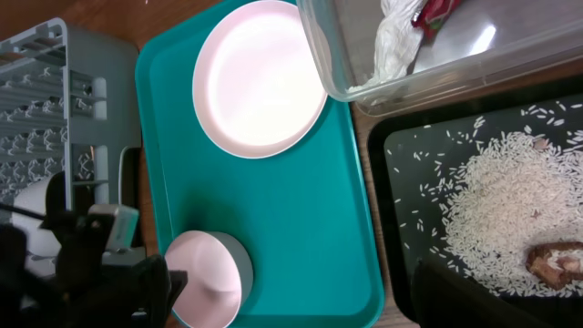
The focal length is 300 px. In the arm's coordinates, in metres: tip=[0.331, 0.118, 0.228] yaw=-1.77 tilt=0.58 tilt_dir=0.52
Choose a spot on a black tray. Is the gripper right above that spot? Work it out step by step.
Black tray: pixel (553, 310)
Spot straight below the gripper: (378, 197)
Gap right in the picture ≈ 0.144 m
Gap up in the picture ≈ -0.086 m
Picture right, in the arm's axes = (cos(yaw), sin(yaw)) = (cos(-1.77), sin(-1.77)) = (-0.198, -0.980)
Picture up, in the arm's axes = (-sin(yaw), cos(yaw)) = (0.980, -0.198)
Move = gap right * picture right + gap up * picture up = 0.144 * (-0.198, -0.980) + (-0.086) * (0.980, -0.198) = (-0.113, -0.124) m
Goal = tip + move = (0.331, 0.118) + (-0.113, -0.124) = (0.218, -0.006) m
Length of the move = sqrt((-0.113)^2 + (-0.124)^2) = 0.168 m
Lined up (within 0.02 m)? 0.168 >= 0.02, so no
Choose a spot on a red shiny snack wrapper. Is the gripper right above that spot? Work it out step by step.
Red shiny snack wrapper: pixel (428, 18)
Spot straight below the gripper: (378, 197)
Gap right in the picture ≈ 0.046 m
Gap up in the picture ≈ 0.163 m
Picture right, in the arm's axes = (cos(yaw), sin(yaw)) = (cos(-1.77), sin(-1.77)) = (-0.198, -0.980)
Picture up, in the arm's axes = (-sin(yaw), cos(yaw)) = (0.980, -0.198)
Move = gap right * picture right + gap up * picture up = 0.046 * (-0.198, -0.980) + 0.163 * (0.980, -0.198) = (0.151, -0.077) m
Goal = tip + move = (0.331, 0.118) + (0.151, -0.077) = (0.482, 0.041) m
Length of the move = sqrt(0.151^2 + (-0.077)^2) = 0.169 m
Lined up (within 0.02 m)? 0.169 >= 0.02, so no
